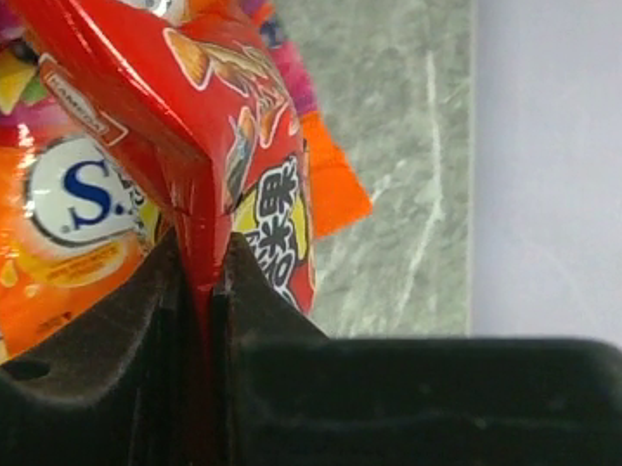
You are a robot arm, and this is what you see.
### Distance of the spot at (361,90) from the lens? Report lengths in inches.
14.4 inches from the camera.

### At which pixel can you see a red snack packet, and how far away, in inches?
(186,97), 4.4 inches

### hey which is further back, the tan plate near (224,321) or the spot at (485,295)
I'd need a view that shows the tan plate, and this one doesn't.

### What's the camera's distance to the spot at (274,96)? Report lengths in inches.
The spot at (274,96) sits about 6.3 inches away.

